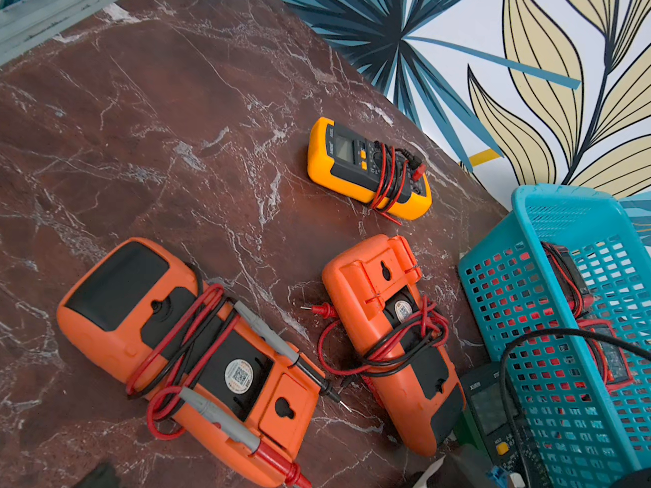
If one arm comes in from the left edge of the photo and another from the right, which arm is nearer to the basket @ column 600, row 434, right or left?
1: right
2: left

1

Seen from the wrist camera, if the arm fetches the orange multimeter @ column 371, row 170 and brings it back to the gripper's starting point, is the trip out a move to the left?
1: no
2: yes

1

